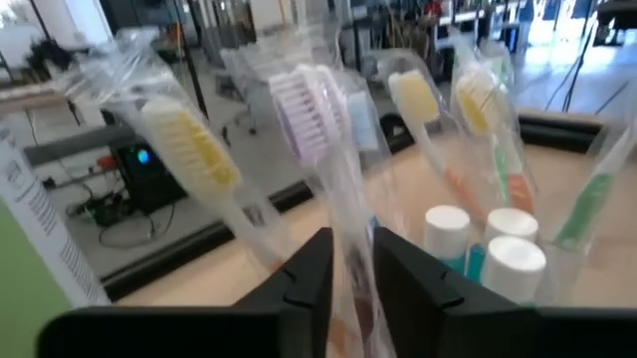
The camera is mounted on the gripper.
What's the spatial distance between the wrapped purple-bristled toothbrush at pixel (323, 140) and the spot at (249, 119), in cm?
386.0
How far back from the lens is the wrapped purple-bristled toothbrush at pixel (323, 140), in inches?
4.1
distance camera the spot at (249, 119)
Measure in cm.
380.0
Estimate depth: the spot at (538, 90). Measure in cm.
328.9
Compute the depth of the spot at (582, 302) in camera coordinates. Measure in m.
0.222
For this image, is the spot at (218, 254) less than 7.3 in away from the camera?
No
